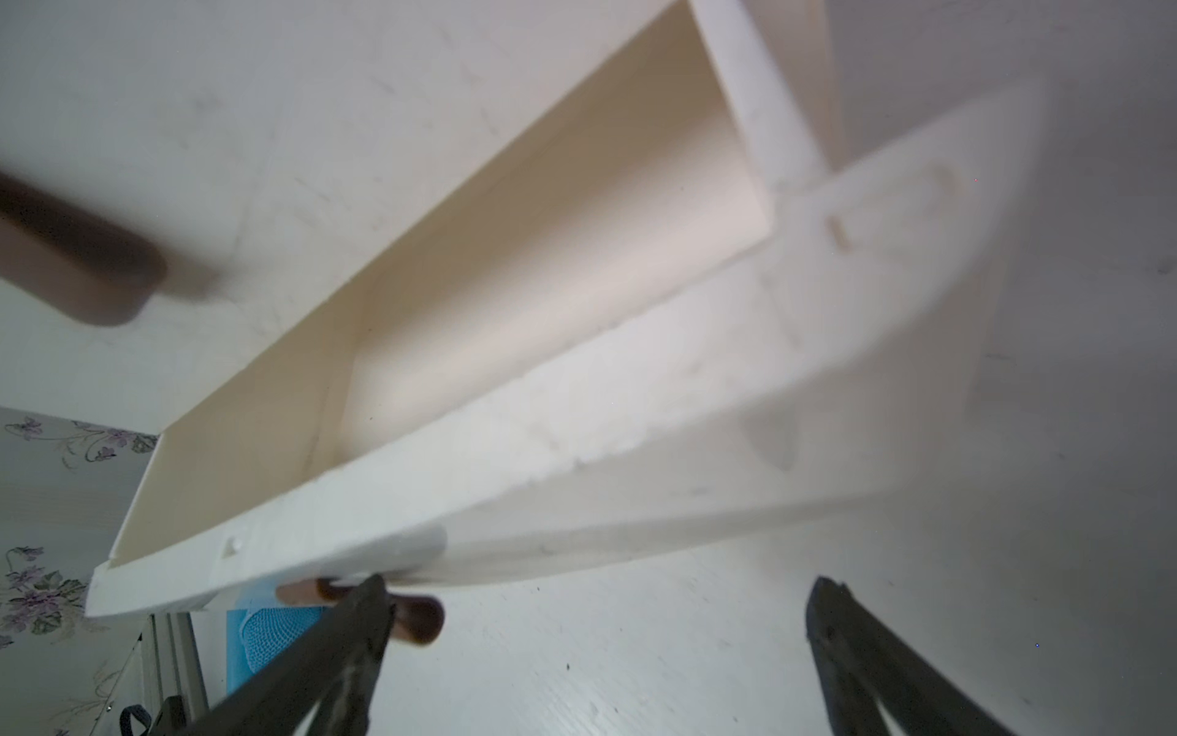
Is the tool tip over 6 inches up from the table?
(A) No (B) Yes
(A)

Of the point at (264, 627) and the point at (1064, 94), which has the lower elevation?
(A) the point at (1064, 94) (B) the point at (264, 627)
(A)

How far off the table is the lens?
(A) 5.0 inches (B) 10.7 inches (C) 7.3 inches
(C)

